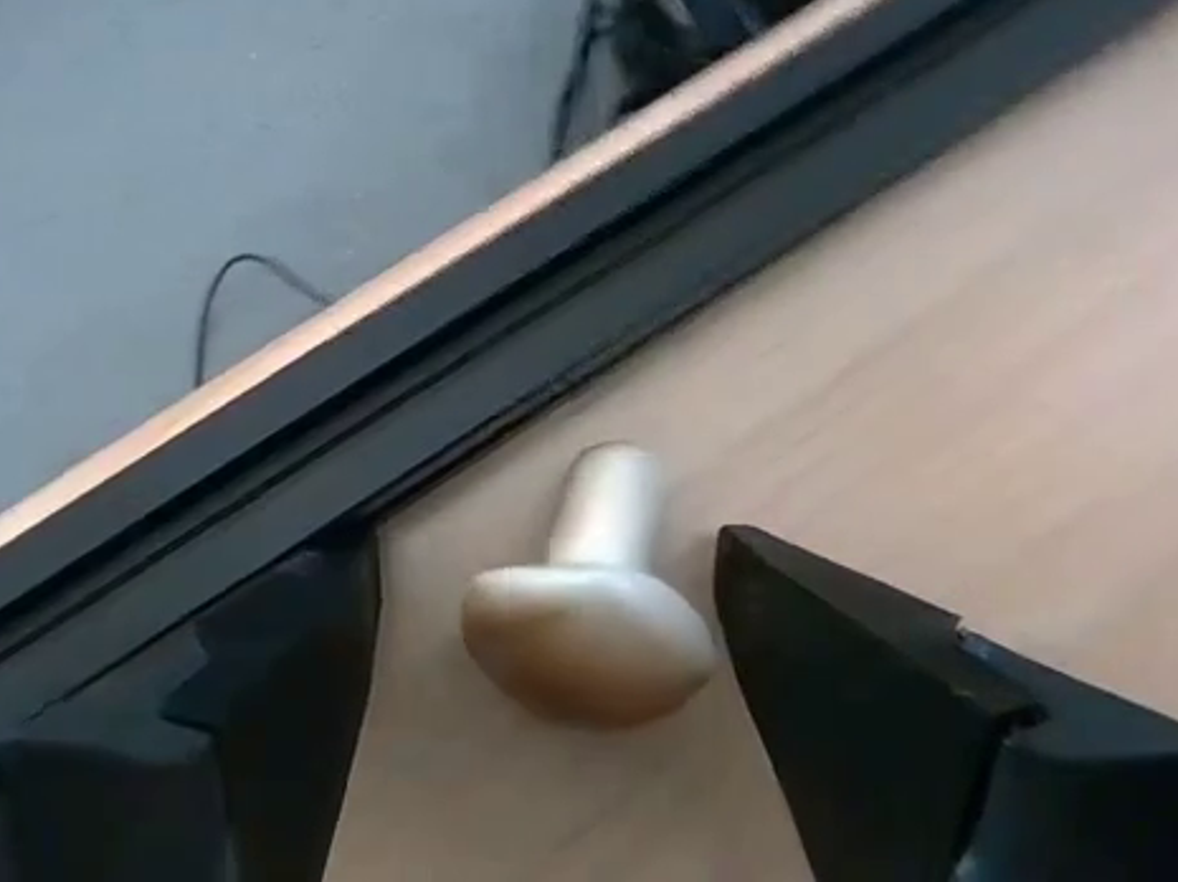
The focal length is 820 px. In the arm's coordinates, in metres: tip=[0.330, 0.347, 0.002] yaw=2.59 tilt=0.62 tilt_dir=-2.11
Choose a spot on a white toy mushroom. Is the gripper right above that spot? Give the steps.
White toy mushroom: pixel (583, 622)
Where the gripper would land: (551, 577)
Offset right in the image ~ 0.002 m
Offset up in the image ~ -0.007 m
Image right, in the arm's axes = (cos(yaw), sin(yaw)) = (cos(2.59), sin(2.59)) = (-0.852, 0.524)
Image up, in the arm's axes = (-sin(yaw), cos(yaw)) = (-0.524, -0.852)
Move = offset right * image right + offset up * image up = 0.002 * (-0.852, 0.524) + (-0.007) * (-0.524, -0.852) = (0.002, 0.007) m
Target = tip + move = (0.330, 0.347) + (0.002, 0.007) = (0.332, 0.354) m
Length of the move = sqrt(0.002**2 + 0.007**2) = 0.007 m
Lined up (within 0.02 m)? 0.007 < 0.02, so yes
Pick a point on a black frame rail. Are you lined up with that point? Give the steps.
Black frame rail: pixel (416, 404)
Where the gripper would land: (551, 577)
Offset right in the image ~ -0.017 m
Offset up in the image ~ 0.020 m
Image right, in the arm's axes = (cos(yaw), sin(yaw)) = (cos(2.59), sin(2.59)) = (-0.852, 0.524)
Image up, in the arm's axes = (-sin(yaw), cos(yaw)) = (-0.524, -0.852)
Move = offset right * image right + offset up * image up = -0.017 * (-0.852, 0.524) + 0.020 * (-0.524, -0.852) = (0.004, -0.026) m
Target = tip + move = (0.330, 0.347) + (0.004, -0.026) = (0.334, 0.321) m
Length of the move = sqrt(0.004**2 + (-0.026)**2) = 0.026 m
Lined up (within 0.02 m)? 0.026 >= 0.02, so no
